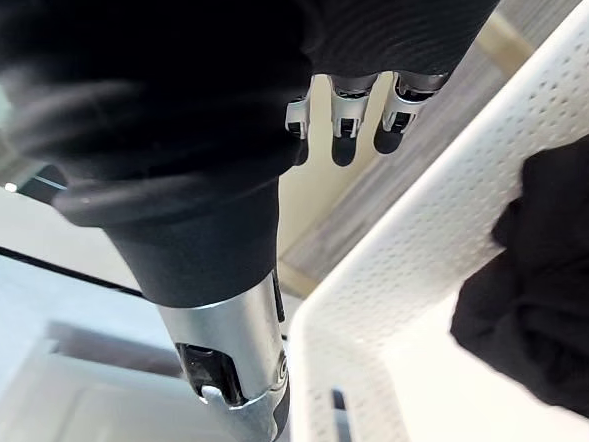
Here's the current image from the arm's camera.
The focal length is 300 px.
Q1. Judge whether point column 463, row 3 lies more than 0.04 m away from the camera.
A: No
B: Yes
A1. B

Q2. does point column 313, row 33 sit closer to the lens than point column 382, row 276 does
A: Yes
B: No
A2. A

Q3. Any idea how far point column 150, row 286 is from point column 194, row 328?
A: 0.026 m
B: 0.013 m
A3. B

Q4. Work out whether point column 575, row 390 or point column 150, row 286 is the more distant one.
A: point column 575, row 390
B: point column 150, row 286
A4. A

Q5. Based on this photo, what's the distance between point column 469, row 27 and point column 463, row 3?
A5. 0.011 m

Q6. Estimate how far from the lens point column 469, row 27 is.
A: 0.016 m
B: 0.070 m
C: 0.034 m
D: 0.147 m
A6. B

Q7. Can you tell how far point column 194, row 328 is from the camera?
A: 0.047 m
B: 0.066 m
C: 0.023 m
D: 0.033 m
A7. B

